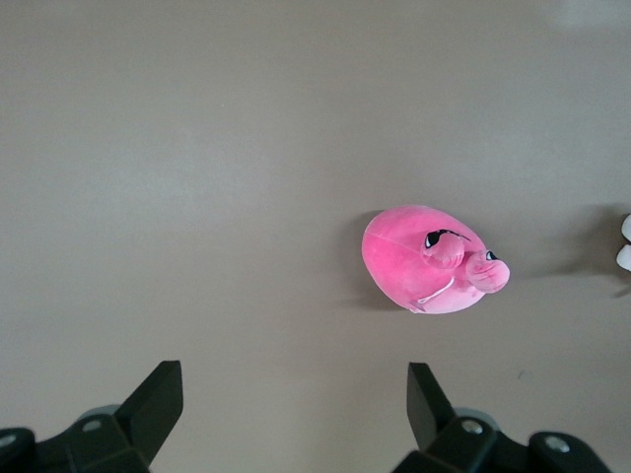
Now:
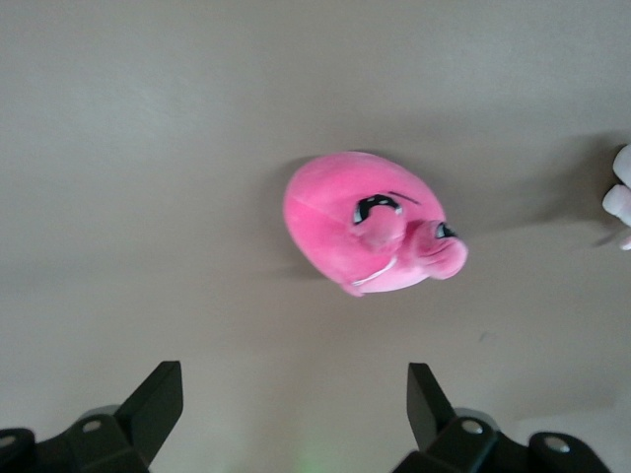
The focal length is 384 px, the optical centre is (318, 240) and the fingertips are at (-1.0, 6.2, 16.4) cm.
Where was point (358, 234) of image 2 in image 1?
[429, 254]
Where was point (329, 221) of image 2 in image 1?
[403, 249]
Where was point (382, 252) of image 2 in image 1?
[447, 269]
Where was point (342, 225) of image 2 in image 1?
[414, 252]
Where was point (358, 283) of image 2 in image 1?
[423, 300]
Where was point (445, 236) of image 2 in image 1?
[493, 259]
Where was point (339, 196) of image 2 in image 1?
[411, 232]
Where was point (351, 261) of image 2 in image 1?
[418, 282]
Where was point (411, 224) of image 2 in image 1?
[466, 253]
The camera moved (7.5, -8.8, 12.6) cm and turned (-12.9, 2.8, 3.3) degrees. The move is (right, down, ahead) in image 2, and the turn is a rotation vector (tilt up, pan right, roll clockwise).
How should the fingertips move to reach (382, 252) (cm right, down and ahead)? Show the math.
Match in image 1: (447, 269)
Lens distortion: small
Without the rotation = (447, 269) rotated by (12.9, -2.8, -3.3) degrees = (427, 175)
Parallax in y = 175 - 252 = -77 px
Pixels from centre = 175 - 240 = -65 px
Depth = (focal length * move down - pixels from centre * move ahead) / parallax = (384 * (-8.8) - (-65) * 12.6) / (-77) = (-3379.2 - (-819)) / (-77) = -2560.2 / (-77) = 33.2 cm
Right of the camera = (x - centre x) * depth / focal length = (382 - 318) * 33.2 / 384 = 5.5 cm
Down from the camera = (y - centre y) * depth / focal length = (252 - 240) * 33.2 / 384 = 1.0 cm
From the fingertips = (right, down, depth) - fingertips = (5.5, 1.0, 33.2) - (-1.0, 6.2, 16.4) = (6.5, -5.2, 16.8) cm
Between the fingers? no
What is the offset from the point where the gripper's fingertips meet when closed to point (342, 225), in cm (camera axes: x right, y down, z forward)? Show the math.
Match in image 1: (414, 252)
Lens distortion: small
Without the rotation = (414, 252) rotated by (12.9, -2.8, -3.3) degrees = (394, 160)
Parallax in y = 160 - 225 = -65 px
Pixels from centre = 160 - 240 = -80 px
Depth = (focal length * move down - pixels from centre * move ahead) / parallax = (384 * (-8.8) - (-80) * 12.6) / (-65) = (-3379.2 - (-1008)) / (-65) = -2371.2 / (-65) = 36.5 cm
Right of the camera = (x - centre x) * depth / focal length = (342 - 318) * 36.5 / 384 = 2.3 cm
Down from the camera = (y - centre y) * depth / focal length = (225 - 240) * 36.5 / 384 = -1.4 cm
From the fingertips = (right, down, depth) - fingertips = (2.3, -1.4, 36.5) - (-1.0, 6.2, 16.4) = (3.3, -7.6, 20.1) cm
Between the fingers? no
